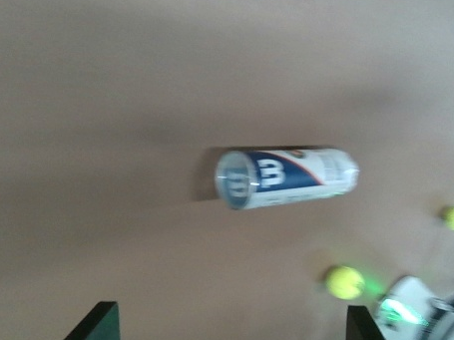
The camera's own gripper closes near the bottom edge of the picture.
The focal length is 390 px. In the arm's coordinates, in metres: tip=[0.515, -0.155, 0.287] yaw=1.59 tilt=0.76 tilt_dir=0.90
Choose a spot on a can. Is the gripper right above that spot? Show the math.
Can: pixel (255, 178)
Spot straight below the gripper: (63, 121)
Error right in the picture ~ 0.182 m
Error up in the picture ~ -0.103 m
Picture right, in the arm's axes = (cos(yaw), sin(yaw)) = (cos(1.59), sin(1.59)) = (-0.019, 1.000)
Picture up, in the arm's axes = (-sin(yaw), cos(yaw)) = (-1.000, -0.019)
Move = error right * picture right + error up * picture up = 0.182 * (-0.019, 1.000) + (-0.103) * (-1.000, -0.019) = (0.100, 0.184) m
Goal = tip + move = (0.515, -0.155) + (0.100, 0.184) = (0.615, 0.029) m
Length of the move = sqrt(0.100**2 + 0.184**2) = 0.209 m
Lined up (within 0.02 m)? 0.209 >= 0.02, so no
